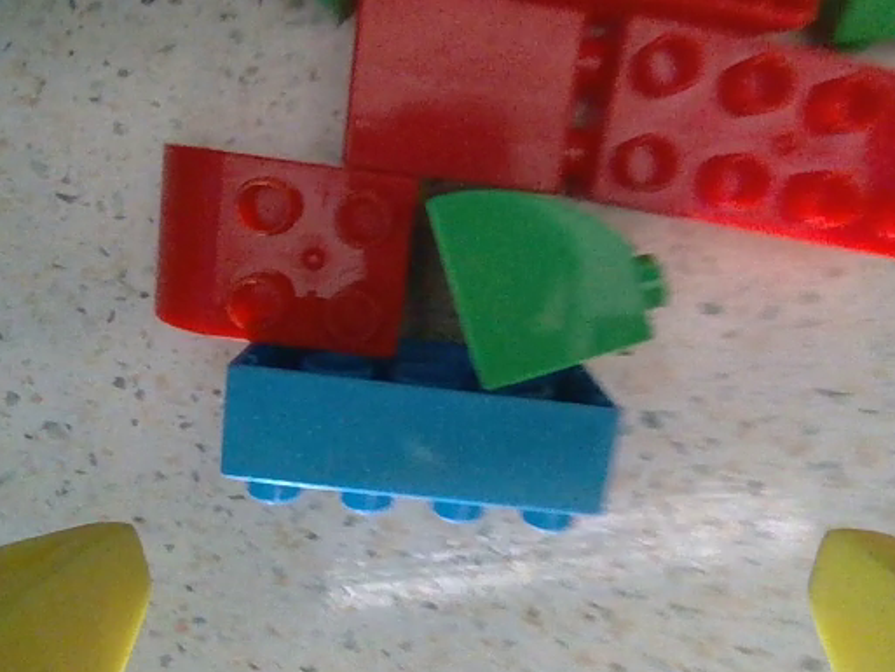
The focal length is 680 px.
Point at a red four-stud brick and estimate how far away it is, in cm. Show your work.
Location: (286, 252)
Opposite edges: (160, 235), (407, 269)
Apparent span = sqrt((407 - 160)^2 + (269 - 235)^2) = 249 px
True span: about 4.4 cm
Depth = focal length * true span / apparent span = 680 * 4.4 / 249 = 12.0 cm
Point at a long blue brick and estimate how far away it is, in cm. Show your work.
Location: (419, 438)
Opposite edges: (223, 408), (614, 446)
Apparent span = sqrt((614 - 223)^2 + (446 - 408)^2) = 393 px
True span: about 6.3 cm
Depth = focal length * true span / apparent span = 680 * 6.3 / 393 = 10.9 cm
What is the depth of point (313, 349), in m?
0.12
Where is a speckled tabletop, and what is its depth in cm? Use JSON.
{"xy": [49, 86], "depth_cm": 12.5}
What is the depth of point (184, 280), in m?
0.12
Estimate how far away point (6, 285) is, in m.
0.13
